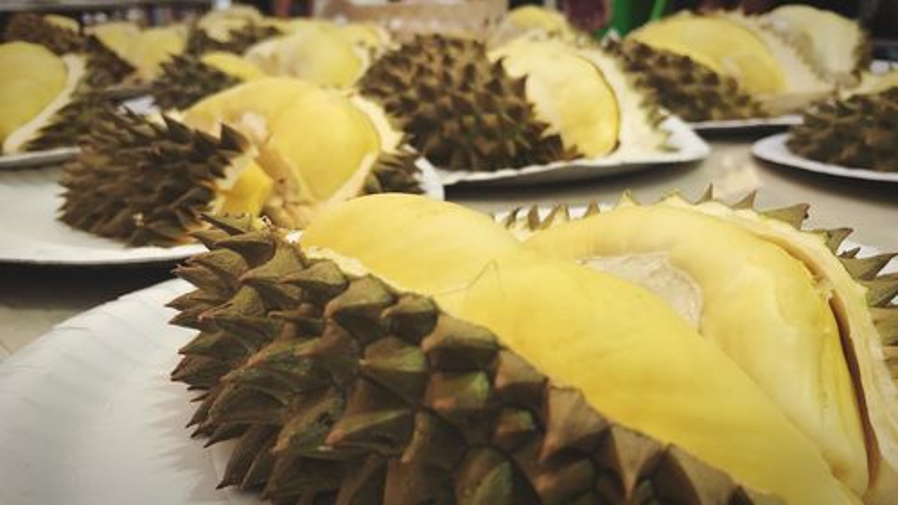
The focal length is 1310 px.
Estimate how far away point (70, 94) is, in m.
0.925
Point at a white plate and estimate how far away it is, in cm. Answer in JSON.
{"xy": [591, 168], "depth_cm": 84.4}
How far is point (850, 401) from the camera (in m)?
0.475
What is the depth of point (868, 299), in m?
0.493
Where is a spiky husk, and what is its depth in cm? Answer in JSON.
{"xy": [460, 106], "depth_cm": 85.6}
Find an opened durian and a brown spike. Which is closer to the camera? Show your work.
Opened durian: at (234, 162), depth ≈ 70.3 cm
Brown spike: at (690, 480), depth ≈ 43.2 cm
Compare the depths: 43.2 < 70.3
Answer: brown spike
